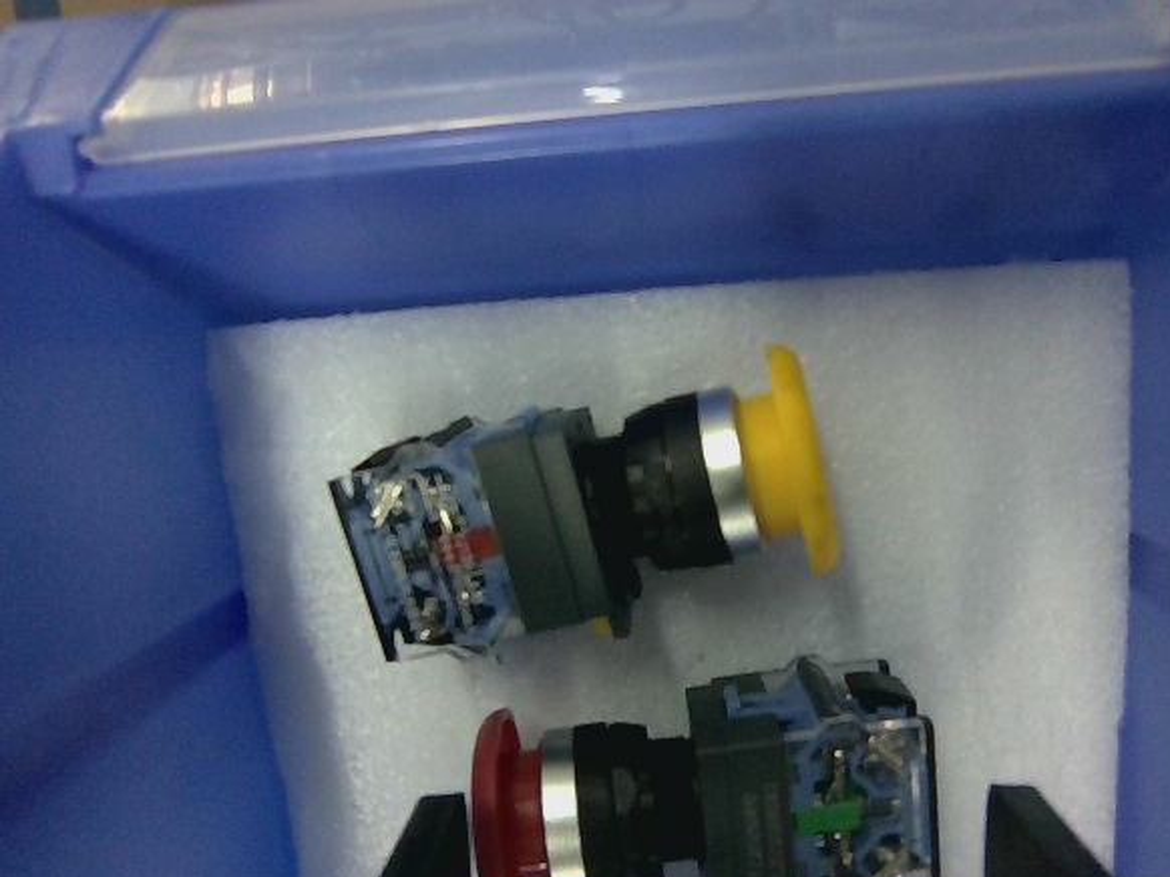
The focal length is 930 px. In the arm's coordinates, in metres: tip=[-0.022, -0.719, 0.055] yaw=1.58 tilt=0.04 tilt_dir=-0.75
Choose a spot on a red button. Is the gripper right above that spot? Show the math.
Red button: pixel (704, 825)
Where the gripper would land: (721, 820)
Gap right in the picture ≈ -0.003 m
Gap up in the picture ≈ 0.000 m
Picture right, in the arm's axes = (cos(yaw), sin(yaw)) = (cos(1.58), sin(1.58)) = (-0.009, 1.000)
Picture up, in the arm's axes = (-sin(yaw), cos(yaw)) = (-1.000, -0.009)
Move = gap right * picture right + gap up * picture up = -0.003 * (-0.009, 1.000) + 0.000 * (-1.000, -0.009) = (0.000, -0.003) m
New position = tip + move = (-0.022, -0.719) + (0.000, -0.003) = (-0.022, -0.722) m
Distance to move = sqrt(0.000^2 + (-0.003)^2) = 0.003 m
Lined up (within 0.02 m)? 0.003 < 0.02, so yes
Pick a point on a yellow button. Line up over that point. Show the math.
Yellow button: pixel (586, 523)
Where the gripper would land: (721, 820)
Gap right in the picture ≈ -0.022 m
Gap up in the picture ≈ 0.053 m
Picture right, in the arm's axes = (cos(yaw), sin(yaw)) = (cos(1.58), sin(1.58)) = (-0.009, 1.000)
Picture up, in the arm's axes = (-sin(yaw), cos(yaw)) = (-1.000, -0.009)
Move = gap right * picture right + gap up * picture up = -0.022 * (-0.009, 1.000) + 0.053 * (-1.000, -0.009) = (-0.053, -0.022) m
New position = tip + move = (-0.022, -0.719) + (-0.053, -0.022) = (-0.075, -0.741) m
Distance to move = sqrt((-0.053)^2 + (-0.022)^2) = 0.057 m
Lined up before moving (within 0.02 m)? 0.057 >= 0.02, so no
